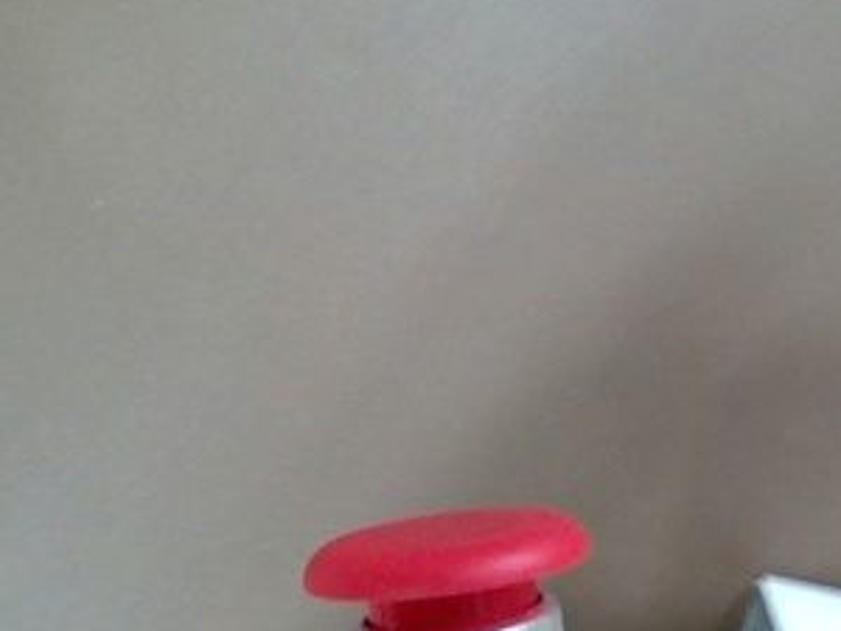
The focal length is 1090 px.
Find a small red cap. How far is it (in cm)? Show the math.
Pixel: (438, 576)
Edges: (317, 595), (583, 557)
Apparent span = √((583 − 317)² + (595 − 557)²) = 269 px
Physical span ≈ 3.7 cm
Distance from the camera = focal length × physical span / apparent span = 1090 × 3.7 / 269 = 15.0 cm
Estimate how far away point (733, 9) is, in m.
0.427
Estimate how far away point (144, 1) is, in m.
0.424
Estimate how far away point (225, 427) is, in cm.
48.2
